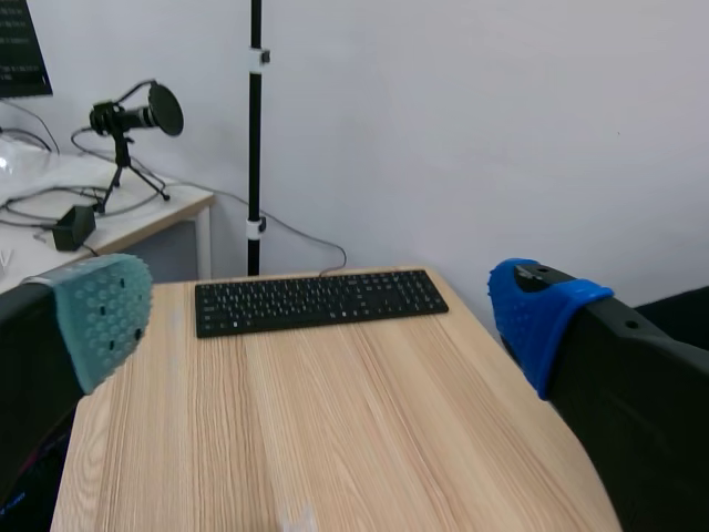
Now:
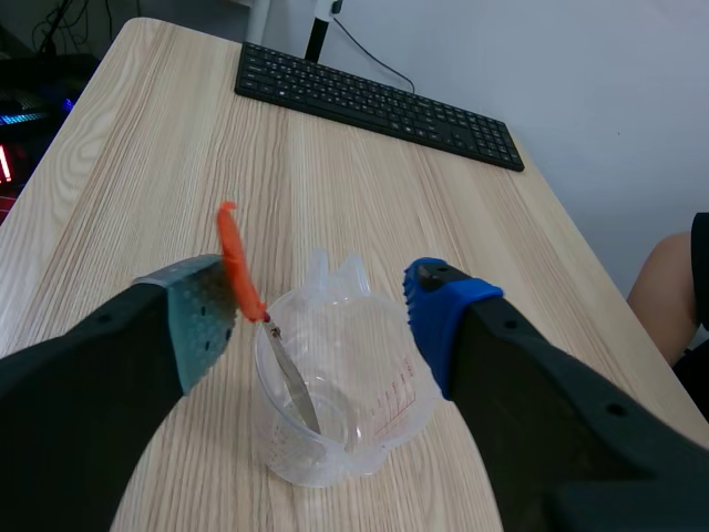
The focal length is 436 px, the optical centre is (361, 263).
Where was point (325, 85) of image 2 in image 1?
[268, 300]
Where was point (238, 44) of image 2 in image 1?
[192, 283]
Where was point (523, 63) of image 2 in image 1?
[423, 218]
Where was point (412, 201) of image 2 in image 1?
[359, 386]
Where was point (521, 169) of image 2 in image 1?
[446, 310]
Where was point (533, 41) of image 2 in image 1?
[424, 201]
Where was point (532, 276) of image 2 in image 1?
[471, 421]
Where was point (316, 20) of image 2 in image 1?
[249, 240]
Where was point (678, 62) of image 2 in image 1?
[535, 197]
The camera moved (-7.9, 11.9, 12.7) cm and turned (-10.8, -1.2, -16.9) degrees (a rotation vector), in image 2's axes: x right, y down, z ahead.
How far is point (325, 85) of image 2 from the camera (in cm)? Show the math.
Match in image 1: (268, 300)
Lens distortion: small
Without the rotation = (268, 300) rotated by (10.8, 1.2, 16.9) degrees = (282, 191)
Disparity in y = 191 − 85 = 106 px
Pixels from centre = 191 − 263 = -72 px
Depth = (focal length × move down − pixels from centre × move ahead) / disparity = (436 × 11.9 − (-72) × 12.7) / 106 = (5188.4 − (-914.4)) / 106 = 6102.8 / 106 = 57.6 cm
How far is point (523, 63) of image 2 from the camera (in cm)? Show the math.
Match in image 1: (423, 218)
Lens distortion: small
Without the rotation = (423, 218) rotated by (10.8, 1.2, 16.9) degrees = (458, 156)
Disparity in y = 156 − 63 = 93 px
Pixels from centre = 156 − 263 = -107 px
Depth = (focal length × move down − pixels from centre × move ahead) / disparity = (436 × 11.9 − (-107) × 12.7) / 93 = (5188.4 − (-1358.9)) / 93 = 6547.3 / 93 = 70.4 cm
